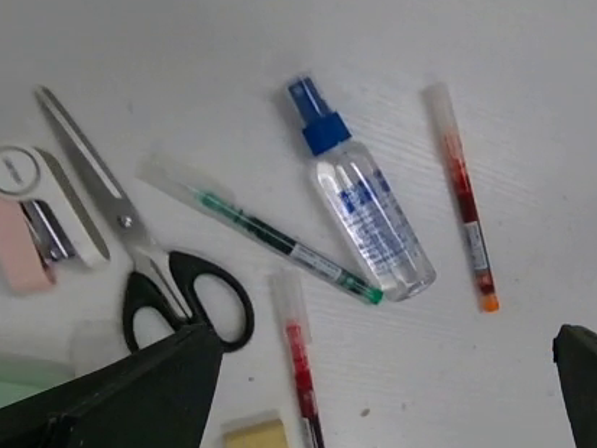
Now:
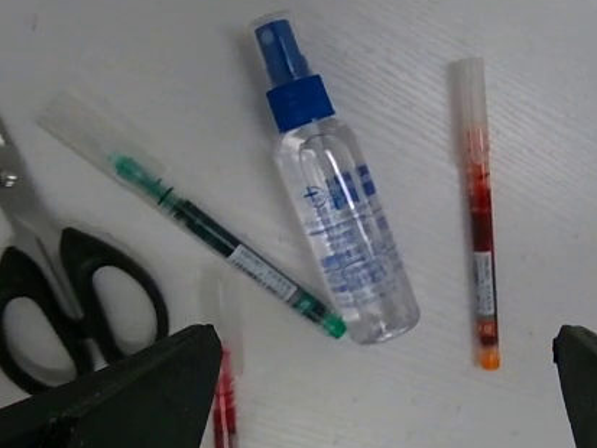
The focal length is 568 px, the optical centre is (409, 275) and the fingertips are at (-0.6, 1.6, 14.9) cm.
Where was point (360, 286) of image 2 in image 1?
[388, 258]
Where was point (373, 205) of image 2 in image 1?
[390, 198]
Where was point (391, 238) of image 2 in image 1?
[406, 221]
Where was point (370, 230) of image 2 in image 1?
[391, 216]
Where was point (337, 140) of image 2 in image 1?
[357, 155]
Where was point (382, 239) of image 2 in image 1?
[400, 221]
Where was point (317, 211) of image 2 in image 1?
[351, 208]
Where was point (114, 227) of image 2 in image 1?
[205, 245]
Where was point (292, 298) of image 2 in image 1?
[340, 278]
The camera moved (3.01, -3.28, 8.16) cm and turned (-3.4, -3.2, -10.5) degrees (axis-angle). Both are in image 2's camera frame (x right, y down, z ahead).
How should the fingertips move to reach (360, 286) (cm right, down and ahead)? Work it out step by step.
In image 1: (388, 258)
Lens distortion: small
With the camera's turn undone = (388, 258) rotated by (3.4, 3.2, 10.5) degrees = (426, 224)
Disparity in x = 426 − 360 = 66 px
Pixels from centre = 426 − 409 = 17 px
Depth = (focal length × move right − pixels from centre × move ahead) / disparity = (568 × 3.01 − 17 × 8.16) / 66 = (1709.68 − 138.72) / 66 = 1570.96 / 66 = 23.8 cm
Right of the camera = (x − centre x) × depth / focal length = (360 − 409) × 23.8 / 568 = -2.1 cm
Down from the camera = (y − centre y) × depth / focal length = (286 − 275) × 23.8 / 568 = 0.5 cm
From the fingertips = (right, down, depth) − fingertips = (-2.1, 0.5, 23.8) − (-0.6, 1.6, 14.9) = (-1.5, -1.1, 8.9) cm
Between the fingers? no
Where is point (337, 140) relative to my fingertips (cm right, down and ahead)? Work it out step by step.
In image 1: (357, 155)
Lens distortion: small
With the camera's turn undone = (357, 155) rotated by (3.4, 3.2, 10.5) degrees = (414, 115)
Disparity in x = 414 − 337 = 77 px
Pixels from centre = 414 − 409 = 5 px
Depth = (focal length × move right − pixels from centre × move ahead) / disparity = (568 × 3.01 − 5 × 8.16) / 77 = (1709.68 − 40.8) / 77 = 1668.88 / 77 = 21.7 cm
Right of the camera = (x − centre x) × depth / focal length = (337 − 409) × 21.7 / 568 = -2.8 cm
Down from the camera = (y − centre y) × depth / focal length = (140 − 275) × 21.7 / 568 = -5.2 cm
From the fingertips = (right, down, depth) − fingertips = (-2.8, -5.2, 21.7) − (-0.6, 1.6, 14.9) = (-2.2, -6.8, 6.8) cm
Between the fingers? no
